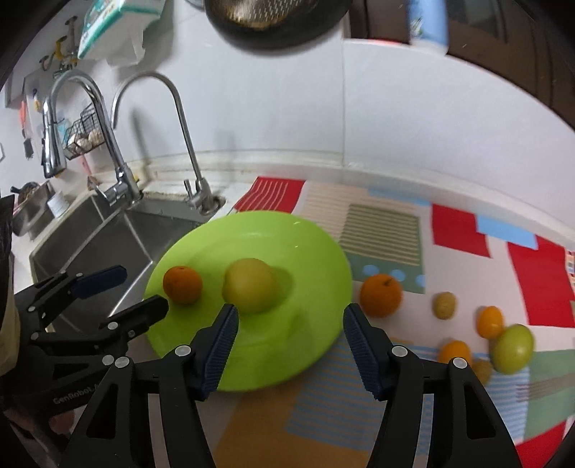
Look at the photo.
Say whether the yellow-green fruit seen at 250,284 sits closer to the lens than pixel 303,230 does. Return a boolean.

True

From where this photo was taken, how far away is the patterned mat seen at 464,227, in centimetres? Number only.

25.6

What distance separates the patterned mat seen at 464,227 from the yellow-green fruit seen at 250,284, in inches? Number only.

12.2

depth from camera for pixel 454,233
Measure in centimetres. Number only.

25.4

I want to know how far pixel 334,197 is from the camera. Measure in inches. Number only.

12.9

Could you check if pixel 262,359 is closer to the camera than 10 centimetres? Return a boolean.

False

